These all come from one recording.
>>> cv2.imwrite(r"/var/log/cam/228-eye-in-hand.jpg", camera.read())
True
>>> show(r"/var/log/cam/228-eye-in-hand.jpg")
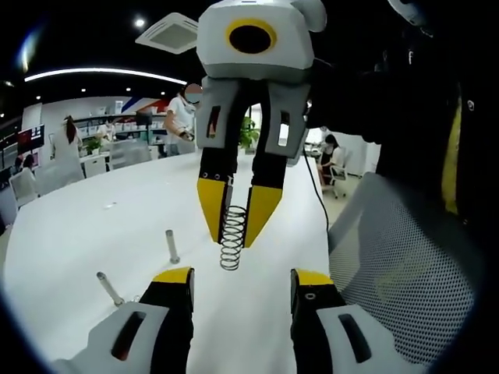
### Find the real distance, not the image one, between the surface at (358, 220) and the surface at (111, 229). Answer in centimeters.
52.0 cm

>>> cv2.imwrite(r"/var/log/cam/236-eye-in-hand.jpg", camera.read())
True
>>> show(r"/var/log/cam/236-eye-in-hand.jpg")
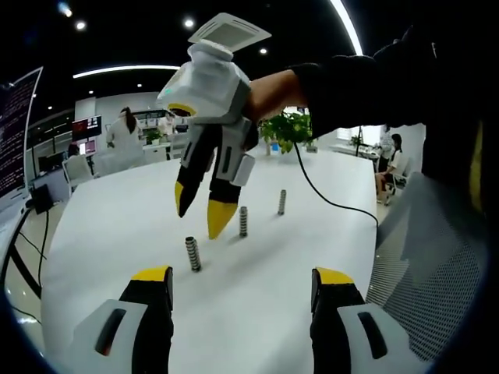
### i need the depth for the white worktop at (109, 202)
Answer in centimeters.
40.9 cm

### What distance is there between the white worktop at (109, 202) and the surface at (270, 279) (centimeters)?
53.4 cm

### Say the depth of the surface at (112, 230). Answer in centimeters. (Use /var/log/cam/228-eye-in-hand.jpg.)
27.4 cm

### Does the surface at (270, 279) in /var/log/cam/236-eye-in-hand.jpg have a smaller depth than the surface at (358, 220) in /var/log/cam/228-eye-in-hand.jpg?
yes

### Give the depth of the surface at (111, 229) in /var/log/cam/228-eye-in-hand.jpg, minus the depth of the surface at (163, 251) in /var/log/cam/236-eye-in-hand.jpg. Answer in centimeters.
3.7 cm

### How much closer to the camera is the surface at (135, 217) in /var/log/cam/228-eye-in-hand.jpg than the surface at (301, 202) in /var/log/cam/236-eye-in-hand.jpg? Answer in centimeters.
9.2 cm

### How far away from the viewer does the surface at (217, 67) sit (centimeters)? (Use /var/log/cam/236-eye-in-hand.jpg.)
10.7 cm

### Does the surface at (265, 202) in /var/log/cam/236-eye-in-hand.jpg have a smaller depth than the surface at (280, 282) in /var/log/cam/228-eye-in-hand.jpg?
no

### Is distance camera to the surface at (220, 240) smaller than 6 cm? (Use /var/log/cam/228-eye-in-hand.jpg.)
no

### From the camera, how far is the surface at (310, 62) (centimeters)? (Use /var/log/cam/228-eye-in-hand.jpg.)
7.6 cm

